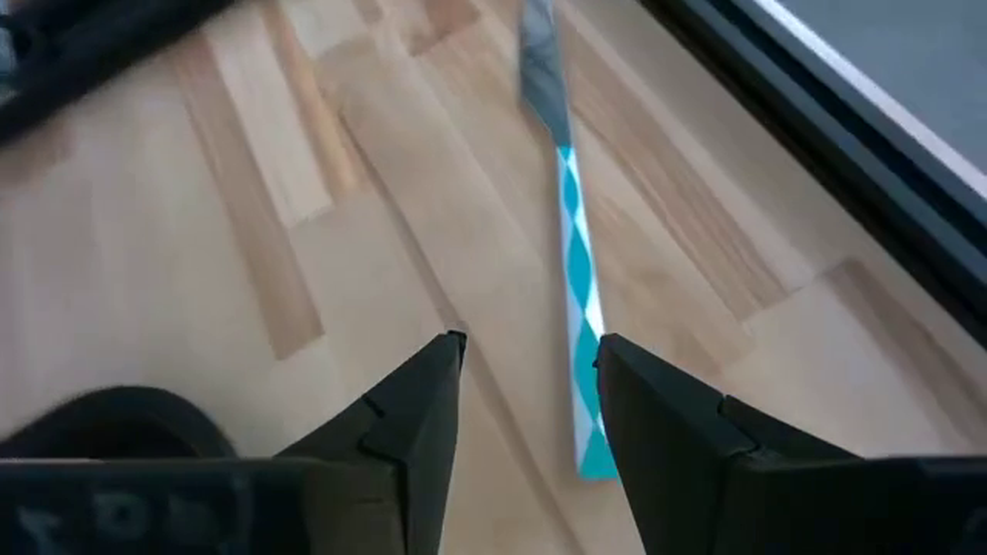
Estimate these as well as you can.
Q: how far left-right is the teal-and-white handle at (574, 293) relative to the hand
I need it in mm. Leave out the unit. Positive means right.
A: 18
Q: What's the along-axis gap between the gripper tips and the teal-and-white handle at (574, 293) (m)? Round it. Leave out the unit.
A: 0.06
